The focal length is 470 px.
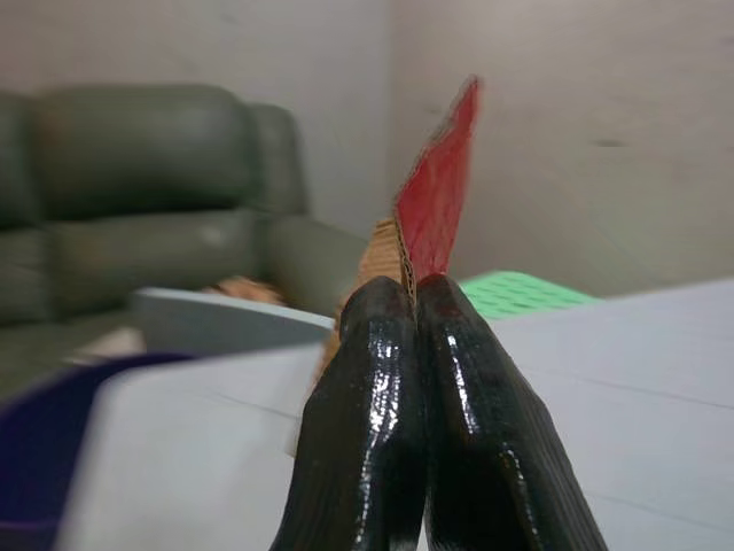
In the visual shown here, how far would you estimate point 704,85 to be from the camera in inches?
29.56

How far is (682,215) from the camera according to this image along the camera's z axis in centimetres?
77.4

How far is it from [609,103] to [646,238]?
0.252m

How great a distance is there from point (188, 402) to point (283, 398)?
0.056 m

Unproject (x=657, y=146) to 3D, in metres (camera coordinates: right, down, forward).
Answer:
(0.498, -0.210, 0.788)

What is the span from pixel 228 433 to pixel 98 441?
0.221 feet

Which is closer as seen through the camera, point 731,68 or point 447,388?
point 447,388

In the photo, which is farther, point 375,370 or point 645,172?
point 645,172

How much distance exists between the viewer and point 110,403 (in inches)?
10.71

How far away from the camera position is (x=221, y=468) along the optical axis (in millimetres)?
229

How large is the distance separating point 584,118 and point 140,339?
0.915 metres

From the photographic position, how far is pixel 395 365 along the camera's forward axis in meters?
0.065

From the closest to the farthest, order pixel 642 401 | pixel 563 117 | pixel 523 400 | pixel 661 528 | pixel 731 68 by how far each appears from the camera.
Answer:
pixel 523 400 → pixel 661 528 → pixel 642 401 → pixel 731 68 → pixel 563 117

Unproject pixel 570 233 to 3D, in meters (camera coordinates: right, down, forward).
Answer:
(0.413, -0.073, 0.938)

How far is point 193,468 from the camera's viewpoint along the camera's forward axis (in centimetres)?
22.8

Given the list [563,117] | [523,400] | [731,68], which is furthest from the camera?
[563,117]

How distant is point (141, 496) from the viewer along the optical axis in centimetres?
21.1

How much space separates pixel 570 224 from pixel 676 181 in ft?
0.660

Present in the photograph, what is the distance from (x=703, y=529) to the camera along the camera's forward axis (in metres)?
0.204

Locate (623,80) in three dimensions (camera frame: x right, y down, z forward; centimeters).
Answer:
(45.4, -33.4, 81.6)

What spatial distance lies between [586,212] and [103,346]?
99.2cm

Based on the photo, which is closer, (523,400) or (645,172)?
(523,400)

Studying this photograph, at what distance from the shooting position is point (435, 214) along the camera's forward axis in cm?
12.4
